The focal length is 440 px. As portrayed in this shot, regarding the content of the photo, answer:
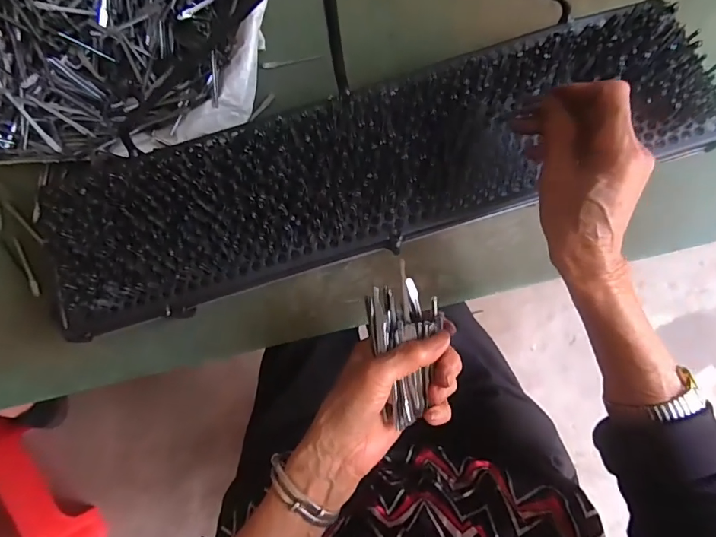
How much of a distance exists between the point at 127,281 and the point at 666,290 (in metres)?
1.101

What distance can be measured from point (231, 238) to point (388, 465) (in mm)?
264

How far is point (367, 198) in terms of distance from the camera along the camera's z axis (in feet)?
1.212

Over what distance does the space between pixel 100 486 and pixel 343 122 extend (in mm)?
1042

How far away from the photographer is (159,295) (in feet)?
1.293

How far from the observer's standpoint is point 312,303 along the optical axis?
0.447m

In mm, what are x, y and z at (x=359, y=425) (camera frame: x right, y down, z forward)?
(1, 111, 322)

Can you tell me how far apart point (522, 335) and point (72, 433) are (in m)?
1.061

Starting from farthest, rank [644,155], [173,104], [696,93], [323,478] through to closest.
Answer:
[173,104] → [696,93] → [323,478] → [644,155]

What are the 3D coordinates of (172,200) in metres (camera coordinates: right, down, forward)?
(-0.162, -0.060, 0.383)

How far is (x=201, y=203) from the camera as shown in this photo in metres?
0.380

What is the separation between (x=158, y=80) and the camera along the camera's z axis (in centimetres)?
46.9

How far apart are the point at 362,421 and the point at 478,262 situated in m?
0.204

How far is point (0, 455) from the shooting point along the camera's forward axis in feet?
2.995

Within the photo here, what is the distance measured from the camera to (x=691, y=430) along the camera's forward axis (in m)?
0.305

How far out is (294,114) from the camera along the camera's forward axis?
1.260 ft

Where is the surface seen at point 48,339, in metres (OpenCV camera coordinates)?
(-0.322, 0.073, 0.466)

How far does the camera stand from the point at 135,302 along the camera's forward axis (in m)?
0.396

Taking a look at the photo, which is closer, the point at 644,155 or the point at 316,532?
the point at 644,155

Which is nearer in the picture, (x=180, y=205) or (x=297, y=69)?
(x=180, y=205)

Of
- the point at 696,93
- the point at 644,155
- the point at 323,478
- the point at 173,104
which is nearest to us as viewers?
the point at 644,155

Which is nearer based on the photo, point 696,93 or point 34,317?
point 696,93

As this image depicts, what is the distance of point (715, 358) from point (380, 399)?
1.029 meters
